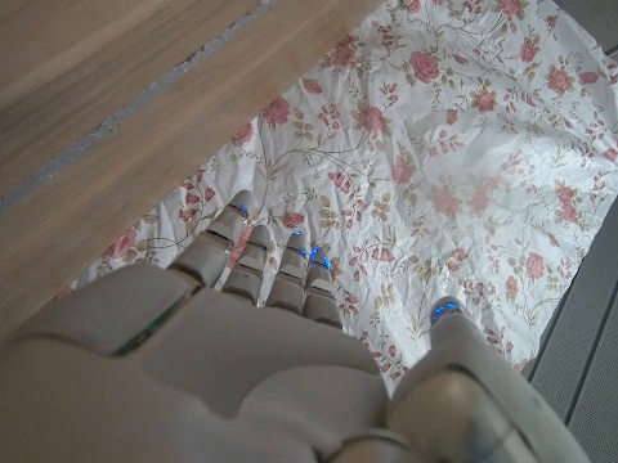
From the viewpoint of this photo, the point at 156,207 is 51.4 cm away.
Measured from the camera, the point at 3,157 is 20.8 cm away.
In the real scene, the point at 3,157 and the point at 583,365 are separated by 182.7 cm, point to point.
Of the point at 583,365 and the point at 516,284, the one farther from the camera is the point at 583,365.
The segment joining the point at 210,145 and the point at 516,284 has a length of 75.8 cm.
